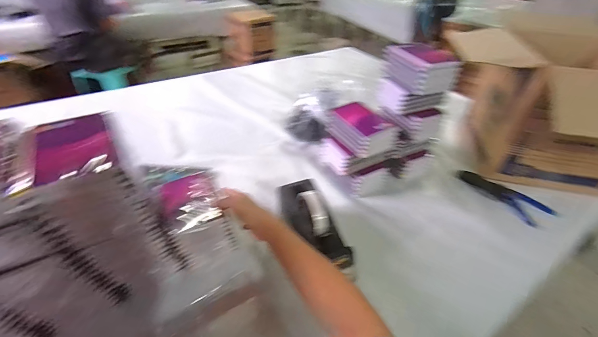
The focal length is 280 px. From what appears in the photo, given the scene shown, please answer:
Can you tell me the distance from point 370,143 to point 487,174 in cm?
35.2

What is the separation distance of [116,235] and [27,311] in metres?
0.157

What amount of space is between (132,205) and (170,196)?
16.6cm

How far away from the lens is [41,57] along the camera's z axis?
159.2 centimetres

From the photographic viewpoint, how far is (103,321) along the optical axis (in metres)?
0.435

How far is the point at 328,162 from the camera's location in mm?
681

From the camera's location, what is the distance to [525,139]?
61.3 centimetres

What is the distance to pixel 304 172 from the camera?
71.7 centimetres

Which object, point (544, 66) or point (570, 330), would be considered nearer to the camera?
point (544, 66)

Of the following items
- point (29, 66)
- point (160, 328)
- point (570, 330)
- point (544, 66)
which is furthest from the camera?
point (29, 66)

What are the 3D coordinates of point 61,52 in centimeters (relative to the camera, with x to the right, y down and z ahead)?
(-130.4, -63.4, 160.3)

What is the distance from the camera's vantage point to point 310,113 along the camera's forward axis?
0.749 metres

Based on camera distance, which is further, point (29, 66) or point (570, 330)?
point (29, 66)

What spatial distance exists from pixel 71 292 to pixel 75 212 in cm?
15.3

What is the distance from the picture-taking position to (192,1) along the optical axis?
2381mm

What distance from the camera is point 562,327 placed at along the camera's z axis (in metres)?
1.318

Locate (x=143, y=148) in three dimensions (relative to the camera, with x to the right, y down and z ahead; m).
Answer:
(-0.593, -0.075, 1.094)

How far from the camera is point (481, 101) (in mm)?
804

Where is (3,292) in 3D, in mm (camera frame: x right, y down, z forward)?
(-350, 147, 343)

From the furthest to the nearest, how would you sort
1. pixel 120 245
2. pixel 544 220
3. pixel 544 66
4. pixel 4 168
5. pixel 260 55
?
pixel 260 55 → pixel 544 220 → pixel 544 66 → pixel 120 245 → pixel 4 168

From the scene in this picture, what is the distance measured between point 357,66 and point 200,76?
889 millimetres

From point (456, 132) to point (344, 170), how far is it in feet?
1.550
